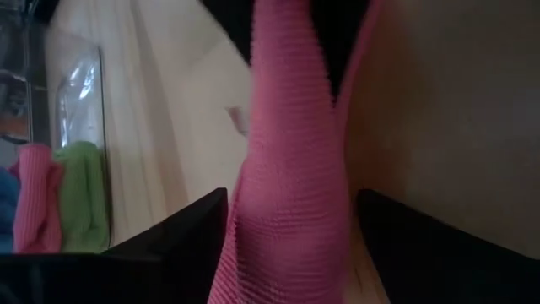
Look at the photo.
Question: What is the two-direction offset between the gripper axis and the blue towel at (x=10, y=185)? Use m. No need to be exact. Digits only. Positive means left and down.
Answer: [0.22, 0.04]

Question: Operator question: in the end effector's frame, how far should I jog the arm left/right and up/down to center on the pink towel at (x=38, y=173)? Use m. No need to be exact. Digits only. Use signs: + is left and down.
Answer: [0.20, 0.03]

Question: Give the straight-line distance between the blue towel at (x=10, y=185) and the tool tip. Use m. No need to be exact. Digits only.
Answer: 0.25

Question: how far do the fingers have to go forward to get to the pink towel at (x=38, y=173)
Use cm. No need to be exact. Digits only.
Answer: 10

